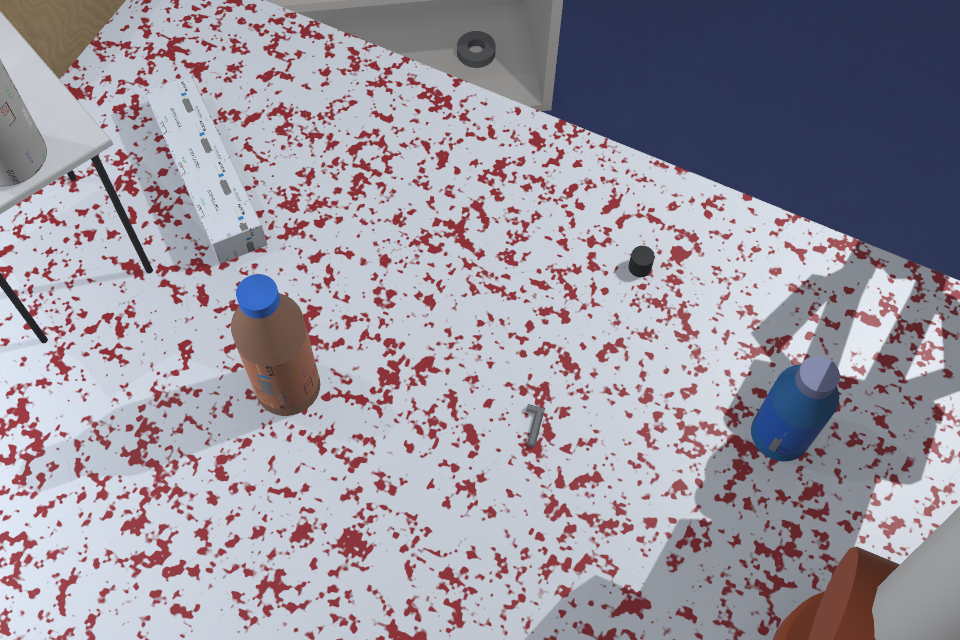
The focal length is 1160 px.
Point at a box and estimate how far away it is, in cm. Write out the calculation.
Position in the image: (206, 169)
Edges: (182, 179), (229, 158)
Apparent span = √((229 − 182)² + (179 − 158)²) = 51 px
Actual span ≈ 4.6 cm
Distance = focal length × actual span ÷ apparent span = 1160 × 4.6 ÷ 51 = 104.6 cm
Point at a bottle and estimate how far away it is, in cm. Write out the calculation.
Position in the image: (796, 409)
Edges: (770, 391), (825, 424)
Apparent span = √((825 − 770)² + (424 − 391)²) = 64 px
Actual span ≈ 4.8 cm
Distance = focal length × actual span ÷ apparent span = 1160 × 4.8 ÷ 64 = 87.0 cm
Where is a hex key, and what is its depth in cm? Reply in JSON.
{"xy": [535, 423], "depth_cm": 97.1}
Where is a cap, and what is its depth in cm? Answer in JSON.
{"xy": [641, 261], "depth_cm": 102.7}
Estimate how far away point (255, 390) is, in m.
0.954
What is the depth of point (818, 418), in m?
0.889
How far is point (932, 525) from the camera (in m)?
0.942
